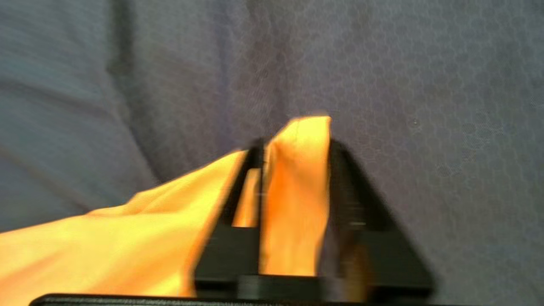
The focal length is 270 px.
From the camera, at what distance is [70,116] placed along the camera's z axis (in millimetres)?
229

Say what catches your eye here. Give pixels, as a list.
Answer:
- cloth (106, 242)

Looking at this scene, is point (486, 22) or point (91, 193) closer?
point (486, 22)

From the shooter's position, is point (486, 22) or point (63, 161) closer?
point (486, 22)

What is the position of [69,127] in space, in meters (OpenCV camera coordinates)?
(-0.174, -0.022, 0.229)

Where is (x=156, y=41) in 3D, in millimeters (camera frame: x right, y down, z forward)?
(-87, -83, 201)

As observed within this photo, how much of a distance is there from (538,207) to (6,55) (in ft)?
1.373

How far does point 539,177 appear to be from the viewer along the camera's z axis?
0.149 m

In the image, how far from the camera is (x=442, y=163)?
161 millimetres

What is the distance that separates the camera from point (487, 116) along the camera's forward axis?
0.505 ft

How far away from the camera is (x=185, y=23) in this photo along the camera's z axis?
0.196m

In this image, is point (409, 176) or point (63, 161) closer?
point (409, 176)

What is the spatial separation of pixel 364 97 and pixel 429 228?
0.294ft

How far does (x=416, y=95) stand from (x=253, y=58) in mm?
106

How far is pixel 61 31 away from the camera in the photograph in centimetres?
22.8

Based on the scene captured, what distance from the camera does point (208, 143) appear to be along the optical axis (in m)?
0.198

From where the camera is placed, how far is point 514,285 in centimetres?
15.6

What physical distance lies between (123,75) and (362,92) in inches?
6.61
